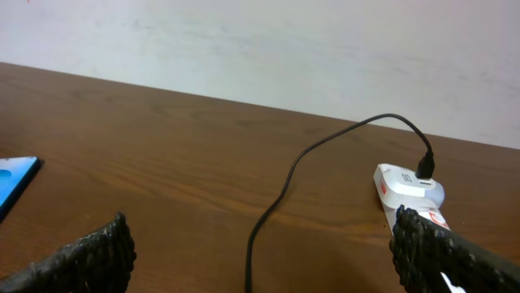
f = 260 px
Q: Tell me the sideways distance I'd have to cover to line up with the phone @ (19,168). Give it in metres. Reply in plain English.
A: 0.318 m to the left to line up with the phone @ (19,168).
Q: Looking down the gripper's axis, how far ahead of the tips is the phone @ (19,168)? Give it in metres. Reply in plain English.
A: About 0.228 m.
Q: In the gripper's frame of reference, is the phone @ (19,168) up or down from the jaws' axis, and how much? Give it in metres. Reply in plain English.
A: The up/down move of the end effector in its own frame that lines it up with the phone @ (19,168) is 0.100 m down.
